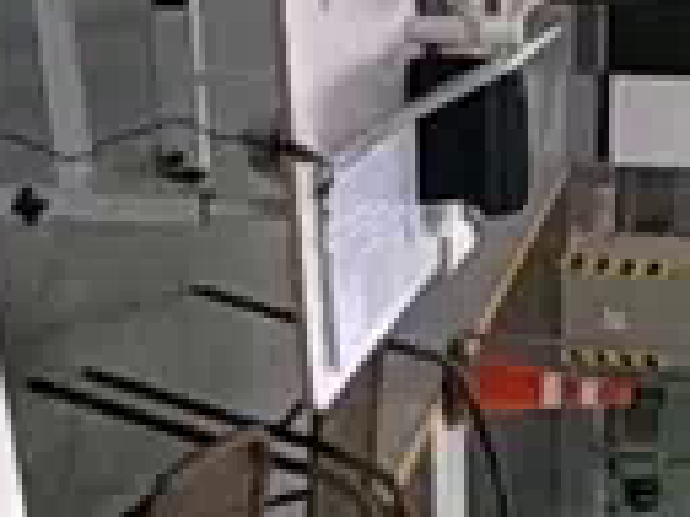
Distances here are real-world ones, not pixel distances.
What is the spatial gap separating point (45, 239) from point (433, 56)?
845 millimetres

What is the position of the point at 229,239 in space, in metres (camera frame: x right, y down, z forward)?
(-0.260, -0.044, 2.862)

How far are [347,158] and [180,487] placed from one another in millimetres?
589

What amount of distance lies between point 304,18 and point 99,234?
1174mm

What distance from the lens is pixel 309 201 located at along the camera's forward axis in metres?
1.240

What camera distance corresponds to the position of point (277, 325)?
3181mm

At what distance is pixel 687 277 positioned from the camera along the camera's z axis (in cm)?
827.0

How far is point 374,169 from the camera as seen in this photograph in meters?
1.439

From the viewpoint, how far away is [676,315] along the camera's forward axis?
27.273 ft

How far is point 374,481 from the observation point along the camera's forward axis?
2091 mm

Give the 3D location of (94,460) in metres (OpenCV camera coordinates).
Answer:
(-0.457, 0.382, 2.300)

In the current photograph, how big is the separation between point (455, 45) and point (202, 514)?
2.497 ft

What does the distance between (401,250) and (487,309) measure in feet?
15.156

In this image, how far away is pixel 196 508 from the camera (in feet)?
5.579

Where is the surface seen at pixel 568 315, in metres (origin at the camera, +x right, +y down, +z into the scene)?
(1.679, 0.422, 8.552)

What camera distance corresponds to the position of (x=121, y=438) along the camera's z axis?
7.878ft

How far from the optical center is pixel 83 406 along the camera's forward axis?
2270 millimetres

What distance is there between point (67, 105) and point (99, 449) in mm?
1057
